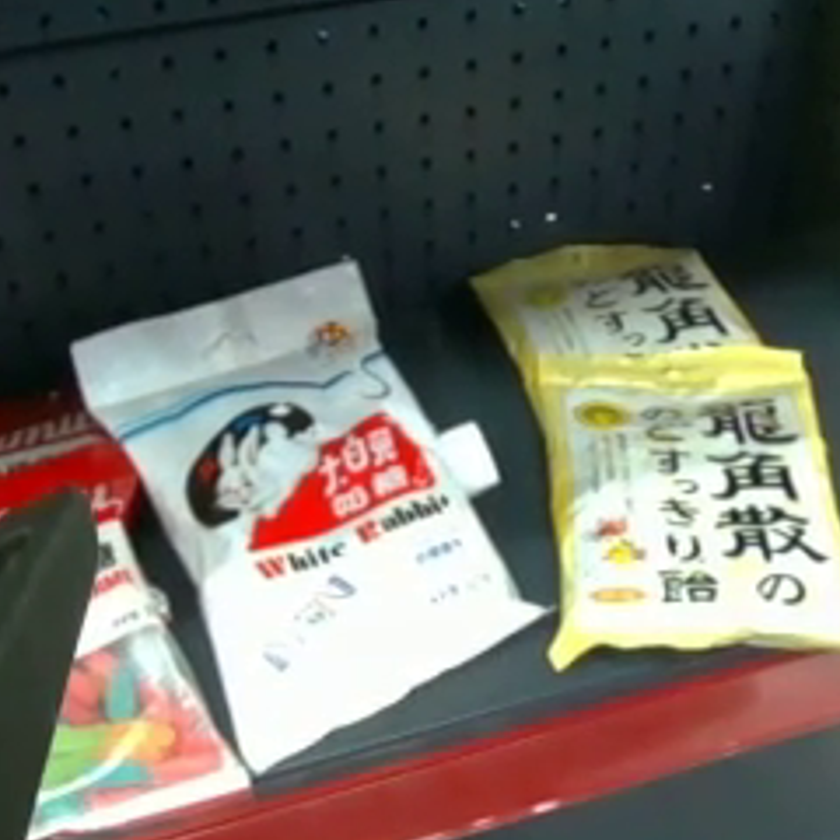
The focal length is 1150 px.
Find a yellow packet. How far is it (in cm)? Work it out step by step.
Location: (698, 523)
Edges: (555, 514), (831, 496)
Span in the image = √((831 - 555)² + (514 - 496)²) = 277 px
Actual span ≈ 12.3 cm
Distance from the camera = focal length · actual span / span in the image = 1150 · 12.3 / 277 = 51.1 cm
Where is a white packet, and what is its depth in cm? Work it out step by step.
Location: (246, 393)
Edges: (179, 550), (429, 425)
Span in the image = √((429 - 179)² + (550 - 425)²) = 280 px
Actual span ≈ 12.3 cm
Distance from the camera = focal length · actual span / span in the image = 1150 · 12.3 / 280 = 50.5 cm
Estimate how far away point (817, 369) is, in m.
0.615
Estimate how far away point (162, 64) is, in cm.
52.7
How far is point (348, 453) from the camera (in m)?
0.500
